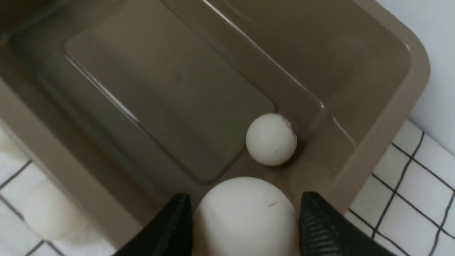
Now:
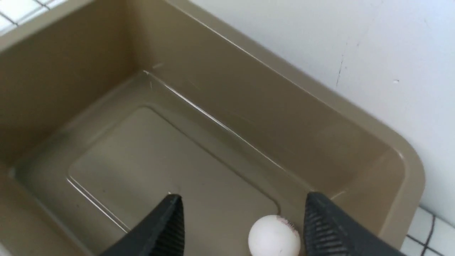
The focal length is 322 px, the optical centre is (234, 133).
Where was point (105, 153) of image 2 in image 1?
[104, 34]
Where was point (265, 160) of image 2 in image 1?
[268, 62]
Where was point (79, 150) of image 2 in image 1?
[76, 27]
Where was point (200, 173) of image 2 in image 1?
[201, 66]
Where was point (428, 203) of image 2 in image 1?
[420, 118]
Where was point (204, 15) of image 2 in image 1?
out of view
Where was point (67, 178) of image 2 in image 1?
[64, 53]
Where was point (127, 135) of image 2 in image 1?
[127, 18]
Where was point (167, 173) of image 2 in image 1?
[167, 62]
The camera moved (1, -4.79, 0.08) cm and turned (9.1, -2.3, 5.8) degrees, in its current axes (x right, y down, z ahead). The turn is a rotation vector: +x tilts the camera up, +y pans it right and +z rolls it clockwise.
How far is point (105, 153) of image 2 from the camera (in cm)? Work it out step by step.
Match in image 1: (104, 34)
Lens distortion: small
Corrected for the turn = (104, 34) rotated by (-9.1, 2.3, -5.8) degrees = (116, 101)
Disparity in y = 101 - 153 = -52 px
Pixels from centre = 101 - 133 = -32 px
Depth = (focal length · move down - pixels from centre · move ahead) / disparity = (322 · (-4.79) - (-32) · 0.08) / (-52) = (-1542.38 - (-2.56)) / (-52) = -1539.82 / (-52) = 29.6 cm
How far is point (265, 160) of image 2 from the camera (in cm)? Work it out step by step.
Match in image 1: (268, 62)
Lens distortion: small
Corrected for the turn = (268, 62) rotated by (-9.1, 2.3, -5.8) degrees = (276, 110)
Disparity in y = 110 - 160 = -50 px
Pixels from centre = 110 - 133 = -23 px
Depth = (focal length · move down - pixels from centre · move ahead) / disparity = (322 · (-4.79) - (-23) · 0.08) / (-50) = (-1542.38 - (-1.84)) / (-50) = -1540.54 / (-50) = 30.8 cm
